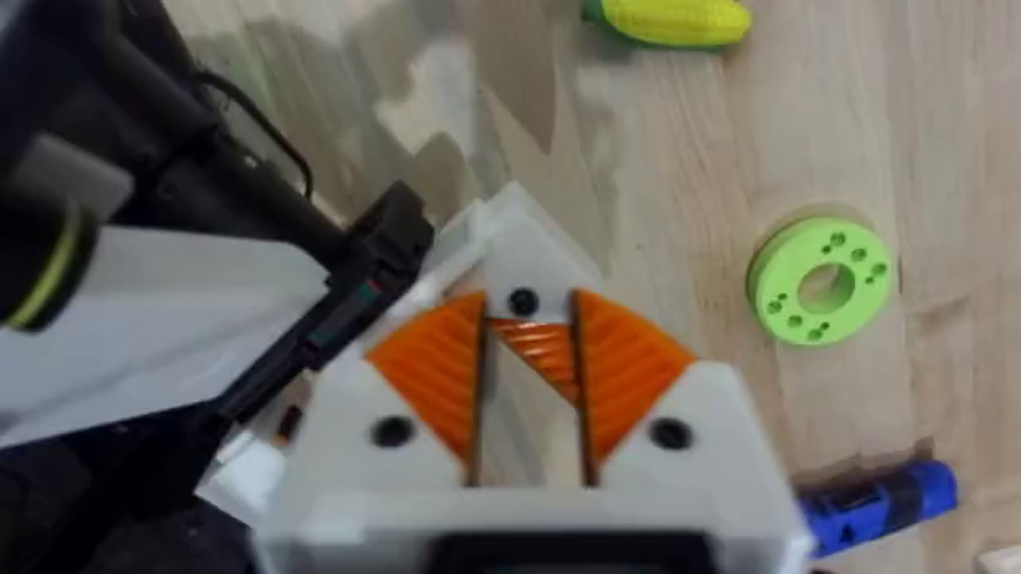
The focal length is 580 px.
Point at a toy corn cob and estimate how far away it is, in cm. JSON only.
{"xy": [707, 31], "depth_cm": 31.0}
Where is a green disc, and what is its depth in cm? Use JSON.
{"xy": [820, 271], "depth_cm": 39.4}
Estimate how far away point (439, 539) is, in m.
0.099
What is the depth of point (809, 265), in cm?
37.1
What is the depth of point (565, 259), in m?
0.193
